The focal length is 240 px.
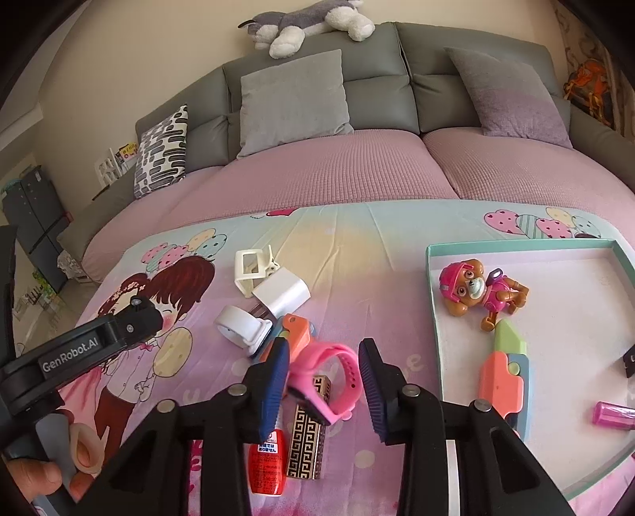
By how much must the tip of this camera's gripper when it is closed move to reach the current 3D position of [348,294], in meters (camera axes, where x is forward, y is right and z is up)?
(0.105, 0.024, 0.023)

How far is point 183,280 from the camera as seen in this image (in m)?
0.31

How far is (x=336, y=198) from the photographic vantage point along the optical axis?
409mm

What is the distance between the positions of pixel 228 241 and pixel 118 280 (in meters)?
0.28

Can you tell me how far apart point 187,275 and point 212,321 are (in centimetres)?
11.2

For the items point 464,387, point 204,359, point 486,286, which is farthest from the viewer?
point 204,359

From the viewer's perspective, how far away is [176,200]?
0.71 m

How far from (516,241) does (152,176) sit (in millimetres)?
1254

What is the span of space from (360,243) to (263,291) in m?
0.12

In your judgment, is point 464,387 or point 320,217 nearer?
point 464,387

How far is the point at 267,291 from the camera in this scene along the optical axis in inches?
9.02

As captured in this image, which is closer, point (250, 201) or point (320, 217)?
point (320, 217)

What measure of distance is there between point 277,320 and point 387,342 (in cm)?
9.8

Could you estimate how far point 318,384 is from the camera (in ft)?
0.55

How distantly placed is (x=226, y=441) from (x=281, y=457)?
113mm

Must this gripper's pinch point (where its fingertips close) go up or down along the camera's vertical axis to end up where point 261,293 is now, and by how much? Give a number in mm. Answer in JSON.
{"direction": "up", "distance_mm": 24}

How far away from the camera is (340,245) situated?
283 mm

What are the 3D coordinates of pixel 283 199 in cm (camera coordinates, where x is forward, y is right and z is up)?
(43.5, -7.2, 15.1)

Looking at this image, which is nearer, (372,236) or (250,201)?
(372,236)

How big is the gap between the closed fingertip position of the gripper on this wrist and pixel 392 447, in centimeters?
9.0

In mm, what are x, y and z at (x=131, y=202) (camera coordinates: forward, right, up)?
(1038, -1101, 452)

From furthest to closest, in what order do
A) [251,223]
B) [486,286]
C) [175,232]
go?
[175,232]
[251,223]
[486,286]

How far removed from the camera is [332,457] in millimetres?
138

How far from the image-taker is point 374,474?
12.2 centimetres

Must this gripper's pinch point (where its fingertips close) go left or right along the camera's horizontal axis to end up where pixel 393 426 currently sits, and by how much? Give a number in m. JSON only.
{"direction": "right", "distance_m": 0.022}

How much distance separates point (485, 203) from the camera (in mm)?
288

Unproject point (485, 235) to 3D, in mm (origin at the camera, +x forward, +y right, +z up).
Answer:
(237, 192, 52)
